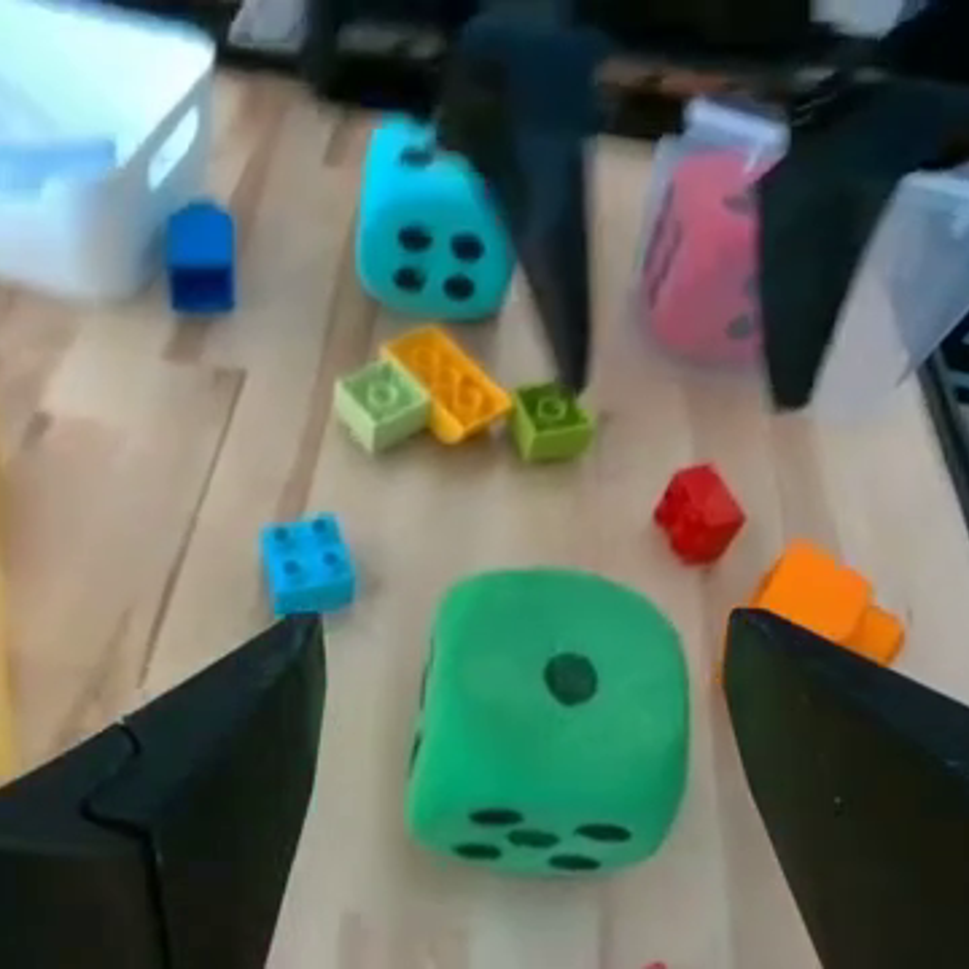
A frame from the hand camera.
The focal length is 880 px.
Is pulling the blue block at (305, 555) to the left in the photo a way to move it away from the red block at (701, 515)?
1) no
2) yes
2)
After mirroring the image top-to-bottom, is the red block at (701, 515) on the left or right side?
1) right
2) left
1)
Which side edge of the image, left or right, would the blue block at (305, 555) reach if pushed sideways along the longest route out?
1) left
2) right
2)
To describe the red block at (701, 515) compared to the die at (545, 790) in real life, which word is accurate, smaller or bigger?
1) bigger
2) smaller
2)
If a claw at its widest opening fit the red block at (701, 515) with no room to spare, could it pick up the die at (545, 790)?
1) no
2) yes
1)
